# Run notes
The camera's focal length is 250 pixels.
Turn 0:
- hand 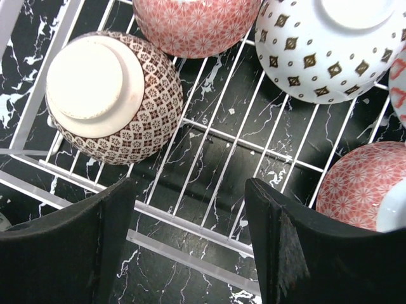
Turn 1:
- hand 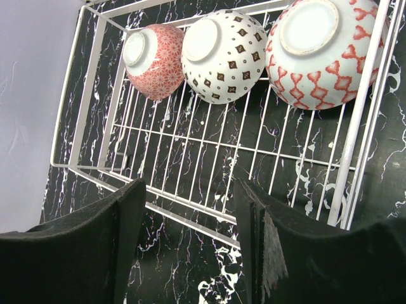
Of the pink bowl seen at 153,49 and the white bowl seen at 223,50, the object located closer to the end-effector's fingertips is the white bowl.
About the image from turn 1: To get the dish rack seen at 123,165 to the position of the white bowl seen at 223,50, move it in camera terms 18.1 centimeters right, 13.6 centimeters up and 22.7 centimeters back.
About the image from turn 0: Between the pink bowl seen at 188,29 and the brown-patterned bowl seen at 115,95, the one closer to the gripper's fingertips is the brown-patterned bowl.
